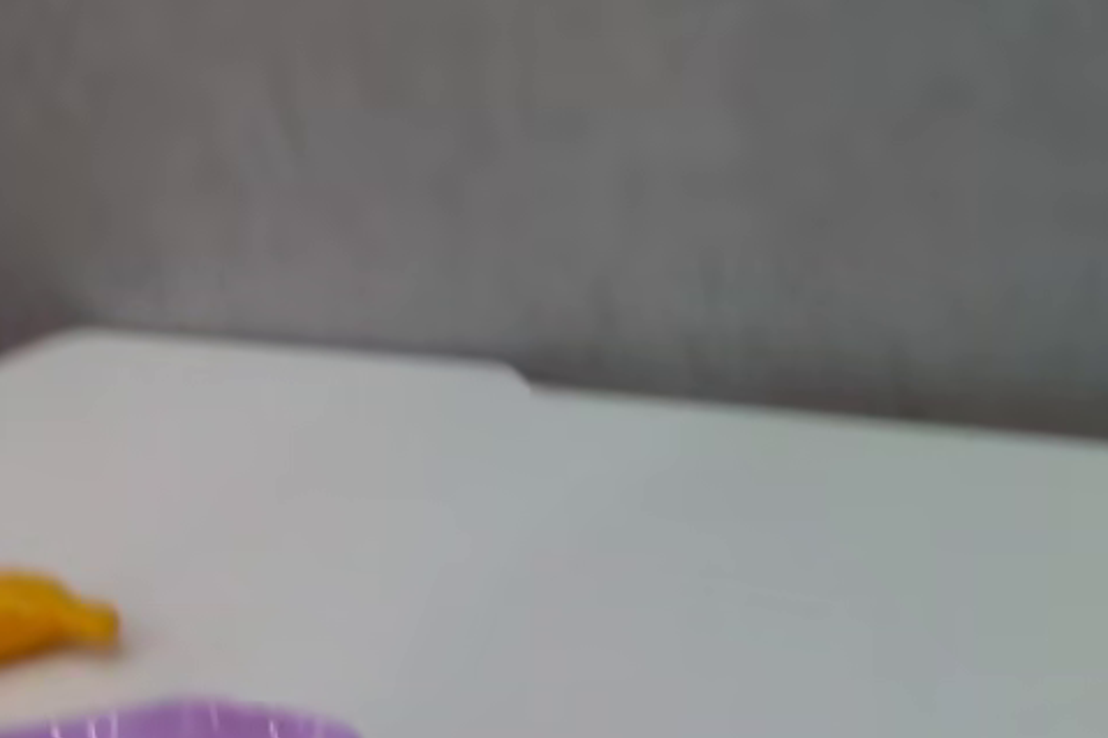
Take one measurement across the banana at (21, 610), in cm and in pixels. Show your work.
Actual span ≈ 3.3 cm
Edges: (13, 569), (31, 655)
Span in pixels = √((31 - 13)² + (655 - 569)²) = 88 px
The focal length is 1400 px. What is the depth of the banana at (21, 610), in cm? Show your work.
Depth = focal length × actual span / span in pixels = 1400 × 3.3 / 88 = 52.5 cm
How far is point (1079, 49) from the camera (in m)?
0.505
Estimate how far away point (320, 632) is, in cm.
51.1
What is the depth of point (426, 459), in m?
0.643
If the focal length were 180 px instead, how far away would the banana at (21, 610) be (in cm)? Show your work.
Depth = focal length × actual span / span in pixels = 180 × 3.3 / 88 = 6.8 cm
